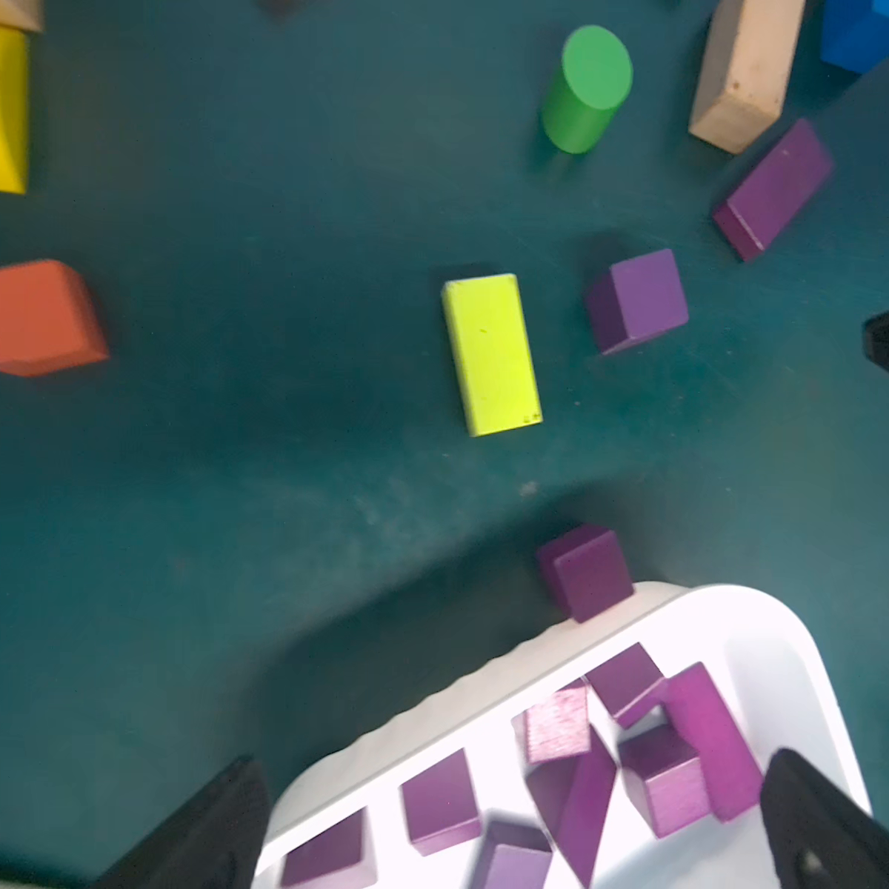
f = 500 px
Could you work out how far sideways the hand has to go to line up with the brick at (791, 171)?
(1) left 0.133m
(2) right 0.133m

(2) right 0.133m

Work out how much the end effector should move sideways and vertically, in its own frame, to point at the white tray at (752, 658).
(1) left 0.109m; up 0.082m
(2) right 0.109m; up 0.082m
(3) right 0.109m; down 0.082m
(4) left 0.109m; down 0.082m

(3) right 0.109m; down 0.082m

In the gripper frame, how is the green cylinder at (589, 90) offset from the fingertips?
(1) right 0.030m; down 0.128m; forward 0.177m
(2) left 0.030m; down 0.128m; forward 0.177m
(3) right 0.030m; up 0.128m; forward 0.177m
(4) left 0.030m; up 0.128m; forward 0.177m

(3) right 0.030m; up 0.128m; forward 0.177m

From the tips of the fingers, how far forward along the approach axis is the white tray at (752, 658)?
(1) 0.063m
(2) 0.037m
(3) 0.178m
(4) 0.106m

(4) 0.106m

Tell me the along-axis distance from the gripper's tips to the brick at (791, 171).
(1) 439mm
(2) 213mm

(2) 213mm

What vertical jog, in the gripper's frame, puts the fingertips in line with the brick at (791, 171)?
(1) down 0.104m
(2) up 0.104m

(2) up 0.104m

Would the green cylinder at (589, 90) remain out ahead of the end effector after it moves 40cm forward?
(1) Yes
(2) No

(2) No

